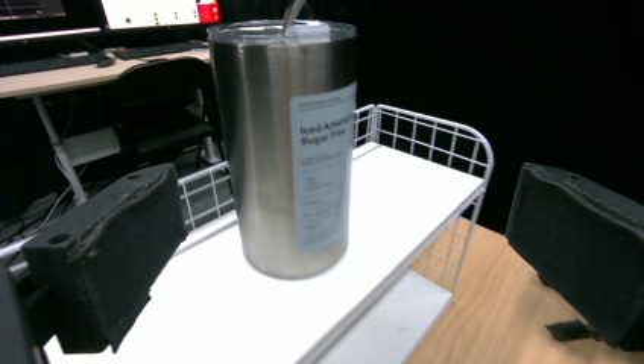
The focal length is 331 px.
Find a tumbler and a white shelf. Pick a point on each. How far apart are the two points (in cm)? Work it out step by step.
Tumbler: pixel (289, 143), depth: about 18.0 cm
White shelf: pixel (395, 198), depth: about 32.4 cm
Gap across the image: about 9.7 cm
Depth gap = 32.4 - 18.0 = 14.4 cm
Straight-line distance = sqrt(gap across the image^2 + depth gap^2) = sqrt(9.7^2 + 14.4^2) = 17.4 cm
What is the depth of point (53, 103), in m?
1.64
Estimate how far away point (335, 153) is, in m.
0.20
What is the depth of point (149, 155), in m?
1.46
